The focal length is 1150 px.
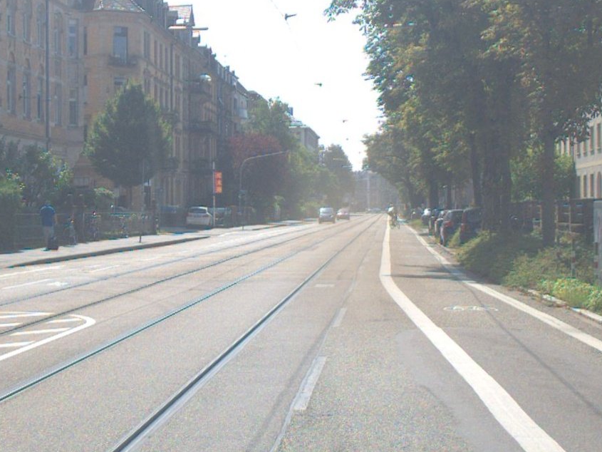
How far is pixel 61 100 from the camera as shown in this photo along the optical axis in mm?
65522

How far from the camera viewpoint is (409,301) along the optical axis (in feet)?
60.8

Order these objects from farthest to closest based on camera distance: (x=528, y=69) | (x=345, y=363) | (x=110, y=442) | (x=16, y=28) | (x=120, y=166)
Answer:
(x=120, y=166) → (x=16, y=28) → (x=528, y=69) → (x=345, y=363) → (x=110, y=442)

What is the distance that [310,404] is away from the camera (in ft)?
29.1

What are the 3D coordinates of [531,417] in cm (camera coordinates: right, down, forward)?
(165, 131, 845)

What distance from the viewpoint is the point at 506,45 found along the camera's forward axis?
25097 mm

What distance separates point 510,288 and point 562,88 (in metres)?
4.31

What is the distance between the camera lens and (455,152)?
180 feet

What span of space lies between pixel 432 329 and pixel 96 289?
9.19 metres

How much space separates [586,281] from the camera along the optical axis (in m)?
20.0

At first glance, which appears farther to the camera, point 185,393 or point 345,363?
point 345,363

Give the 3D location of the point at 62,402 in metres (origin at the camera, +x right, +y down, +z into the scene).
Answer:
(-1.90, 1.34, 9.07)

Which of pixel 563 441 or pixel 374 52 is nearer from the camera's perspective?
pixel 563 441

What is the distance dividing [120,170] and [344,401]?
62.6 m

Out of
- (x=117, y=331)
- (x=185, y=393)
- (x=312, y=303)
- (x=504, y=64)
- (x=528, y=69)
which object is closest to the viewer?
(x=185, y=393)

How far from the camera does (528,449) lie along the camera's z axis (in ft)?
24.3

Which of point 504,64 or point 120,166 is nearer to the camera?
point 504,64

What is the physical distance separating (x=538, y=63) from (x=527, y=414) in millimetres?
15645

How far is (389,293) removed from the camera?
66.0ft

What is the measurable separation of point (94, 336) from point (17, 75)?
1830 inches

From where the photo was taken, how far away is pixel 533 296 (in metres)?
19.6

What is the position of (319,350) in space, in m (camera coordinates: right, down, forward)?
(0.19, 1.27, 12.42)

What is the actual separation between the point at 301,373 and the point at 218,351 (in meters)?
2.06
